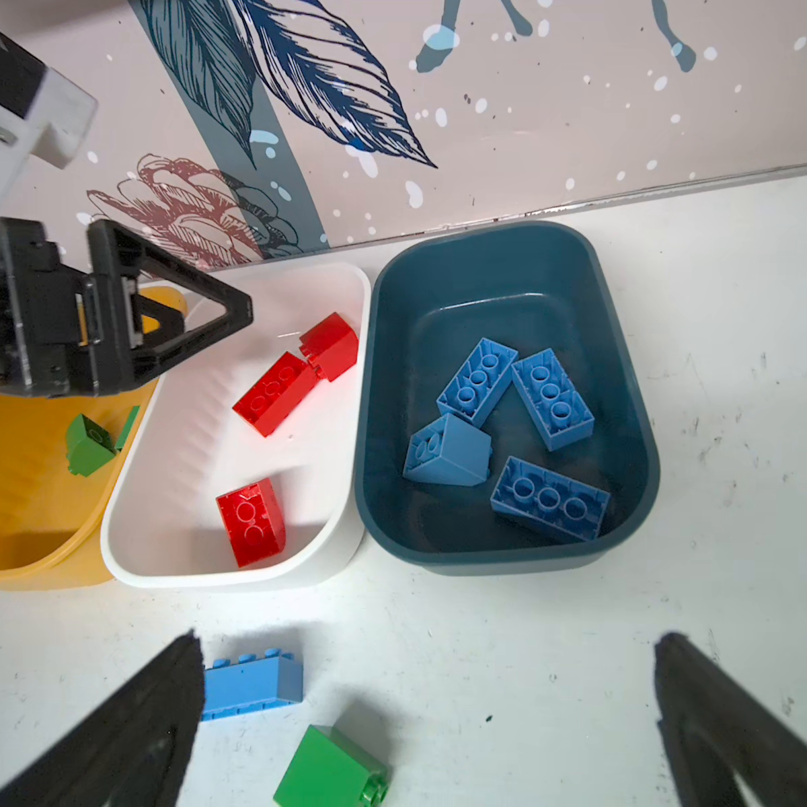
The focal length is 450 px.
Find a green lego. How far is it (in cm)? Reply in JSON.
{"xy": [331, 769], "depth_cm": 21.7}
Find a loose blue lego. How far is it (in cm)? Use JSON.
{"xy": [251, 681], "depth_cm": 24.6}
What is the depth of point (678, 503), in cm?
28.0
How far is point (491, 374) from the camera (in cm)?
33.5
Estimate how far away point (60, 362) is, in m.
0.19
